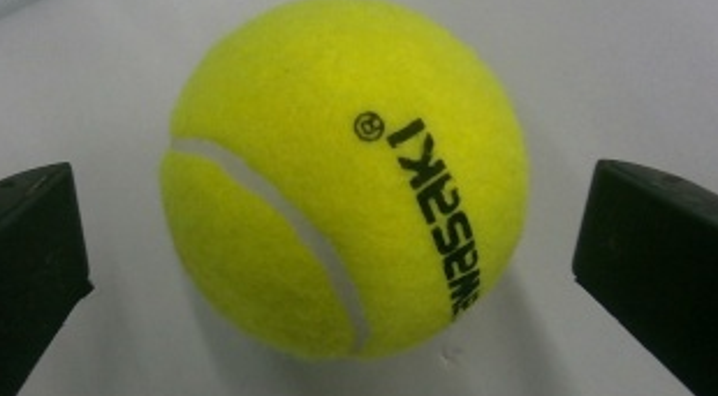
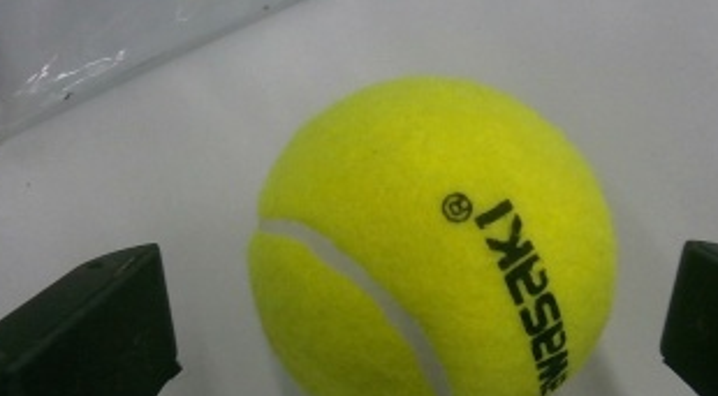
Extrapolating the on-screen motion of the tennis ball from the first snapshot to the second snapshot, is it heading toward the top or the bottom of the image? the bottom
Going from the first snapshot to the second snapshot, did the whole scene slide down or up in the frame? down
